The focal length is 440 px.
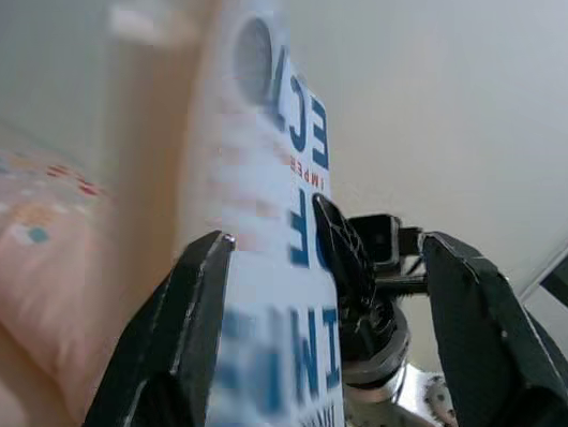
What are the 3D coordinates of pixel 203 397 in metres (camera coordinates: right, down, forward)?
(-0.015, 0.034, 0.082)

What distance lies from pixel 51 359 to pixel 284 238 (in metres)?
0.46

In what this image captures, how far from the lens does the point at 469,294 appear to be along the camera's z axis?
8.6 centimetres

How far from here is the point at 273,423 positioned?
0.530ft

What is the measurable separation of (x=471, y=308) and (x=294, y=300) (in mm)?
111

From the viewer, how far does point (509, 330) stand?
0.244 feet

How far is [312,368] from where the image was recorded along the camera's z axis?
0.20m

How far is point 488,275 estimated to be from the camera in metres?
0.09

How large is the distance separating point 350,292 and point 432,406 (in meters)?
0.14

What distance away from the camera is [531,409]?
0.225 feet

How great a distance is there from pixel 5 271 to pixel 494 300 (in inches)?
25.78

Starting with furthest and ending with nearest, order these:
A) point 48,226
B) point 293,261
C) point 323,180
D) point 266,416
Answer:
point 48,226
point 323,180
point 293,261
point 266,416

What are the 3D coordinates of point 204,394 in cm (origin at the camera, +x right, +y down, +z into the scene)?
(-1.5, 3.3, 8.2)

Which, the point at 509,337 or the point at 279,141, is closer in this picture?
the point at 509,337

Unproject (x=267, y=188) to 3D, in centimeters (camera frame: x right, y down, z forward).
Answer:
(-0.8, -1.2, 19.6)

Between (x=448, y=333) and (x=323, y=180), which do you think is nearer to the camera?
(x=448, y=333)

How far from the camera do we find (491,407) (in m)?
0.07

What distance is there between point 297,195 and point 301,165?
0.02 metres

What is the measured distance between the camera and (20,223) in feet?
2.21

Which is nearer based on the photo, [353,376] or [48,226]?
[353,376]

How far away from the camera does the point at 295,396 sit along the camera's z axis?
0.592 feet

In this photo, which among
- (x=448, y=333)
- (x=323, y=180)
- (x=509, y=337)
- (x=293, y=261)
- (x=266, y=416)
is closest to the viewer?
(x=509, y=337)
